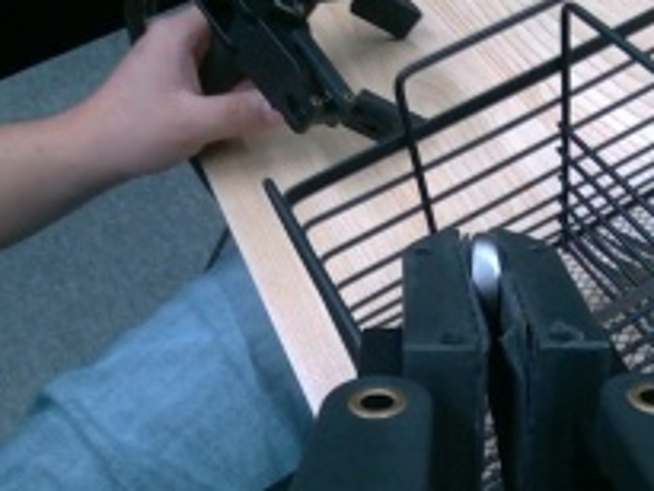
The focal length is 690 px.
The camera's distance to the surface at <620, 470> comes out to 0.062 meters.
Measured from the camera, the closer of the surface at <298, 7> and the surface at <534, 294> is the surface at <534, 294>.
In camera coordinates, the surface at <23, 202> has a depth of 0.389 meters.
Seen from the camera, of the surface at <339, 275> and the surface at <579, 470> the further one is the surface at <339, 275>.
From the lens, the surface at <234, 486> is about 0.364 meters away.
